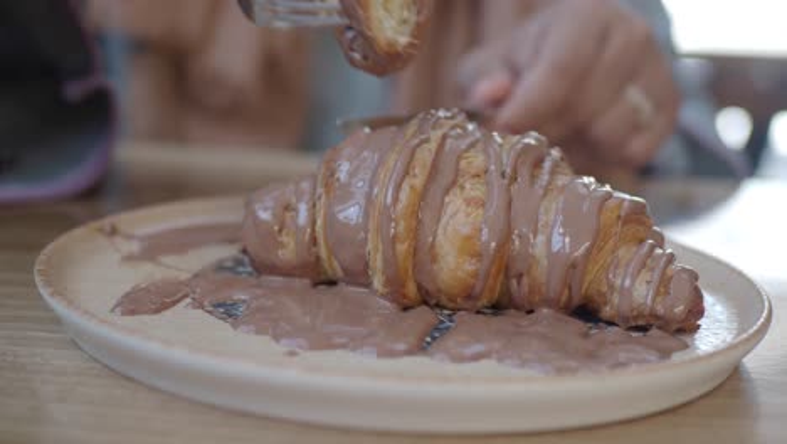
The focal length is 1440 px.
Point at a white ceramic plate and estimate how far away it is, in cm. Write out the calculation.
Location: (369, 380)
Edge pixels: (46, 300), (722, 380)
Size in the image = √((722 − 46)² + (380 − 300)²) = 681 px
Real size ≈ 22.2 cm
Depth = focal length × real size / size in the image = 1440 × 22.2 / 681 = 46.9 cm
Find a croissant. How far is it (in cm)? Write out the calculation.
Location: (471, 227)
Edge pixels: (253, 194), (697, 274)
Size in the image = √((697 − 253)² + (274 − 194)²) = 451 px
Real size ≈ 17.1 cm
Depth = focal length × real size / size in the image = 1440 × 17.1 / 451 = 54.6 cm
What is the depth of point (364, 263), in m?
0.558
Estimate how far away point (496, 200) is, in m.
0.542
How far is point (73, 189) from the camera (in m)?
0.772
